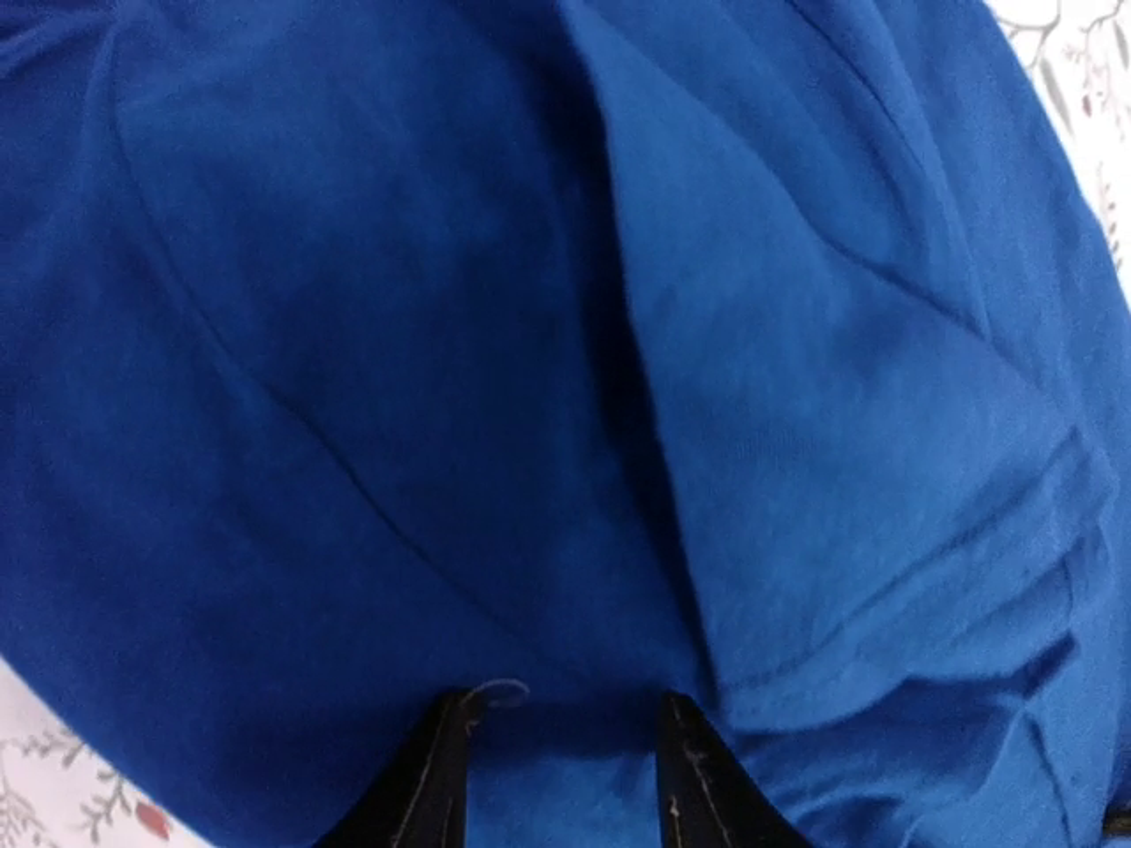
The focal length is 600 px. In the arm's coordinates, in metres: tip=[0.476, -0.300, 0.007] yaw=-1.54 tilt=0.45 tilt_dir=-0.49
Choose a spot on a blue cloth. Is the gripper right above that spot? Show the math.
Blue cloth: pixel (603, 352)
Going straight down, the gripper lands at: (558, 712)
Error right in the image: about 0.008 m
Error up in the image: about 0.062 m
Image right, in the arm's axes = (cos(yaw), sin(yaw)) = (cos(-1.54), sin(-1.54)) = (0.031, -1.000)
Image up, in the arm's axes = (-sin(yaw), cos(yaw)) = (1.000, 0.031)
Move = error right * image right + error up * image up = 0.008 * (0.031, -1.000) + 0.062 * (1.000, 0.031) = (0.062, -0.006) m
Target = tip + move = (0.476, -0.300) + (0.062, -0.006) = (0.538, -0.306) m
Distance to move = sqrt(0.062^2 + (-0.006)^2) = 0.062 m
Lined up (within 0.02 m)? 0.062 >= 0.02, so no
